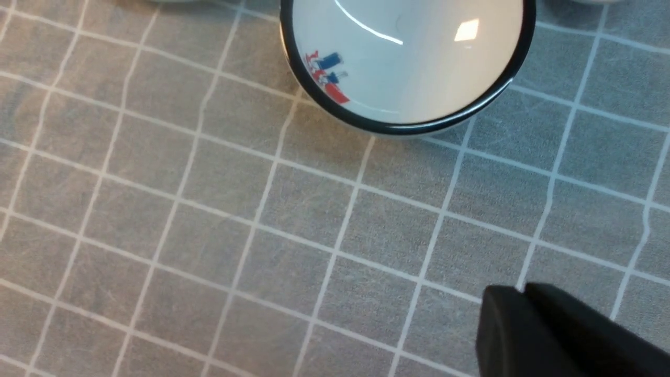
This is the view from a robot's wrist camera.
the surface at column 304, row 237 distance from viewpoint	263 mm
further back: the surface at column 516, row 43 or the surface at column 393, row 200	the surface at column 393, row 200
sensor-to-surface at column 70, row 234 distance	277 mm
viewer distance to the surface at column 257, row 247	265 mm
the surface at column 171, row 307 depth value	267 mm
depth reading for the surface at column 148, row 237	272 mm
